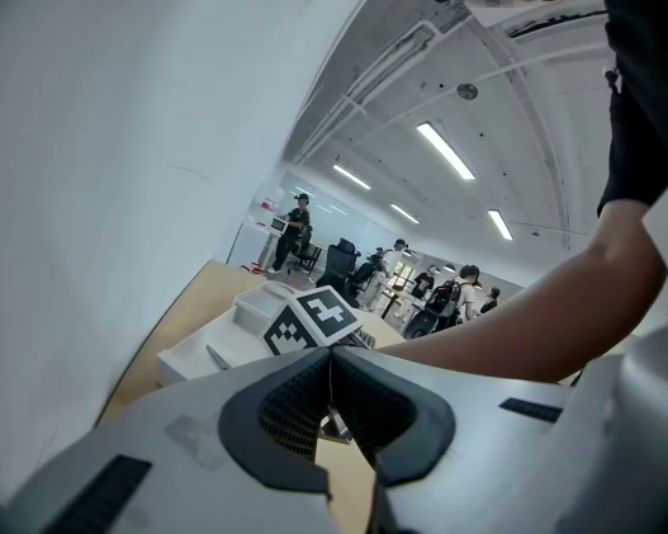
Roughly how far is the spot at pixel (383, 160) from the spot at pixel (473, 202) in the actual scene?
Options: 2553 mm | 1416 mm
2553 mm
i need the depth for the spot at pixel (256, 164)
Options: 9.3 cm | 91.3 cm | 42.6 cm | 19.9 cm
91.3 cm
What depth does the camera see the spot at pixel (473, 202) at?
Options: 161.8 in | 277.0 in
161.8 in
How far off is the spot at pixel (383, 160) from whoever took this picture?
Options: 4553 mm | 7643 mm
4553 mm
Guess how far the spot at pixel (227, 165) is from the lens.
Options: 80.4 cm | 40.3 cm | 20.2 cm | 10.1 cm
40.3 cm
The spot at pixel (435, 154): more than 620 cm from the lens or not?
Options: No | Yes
No
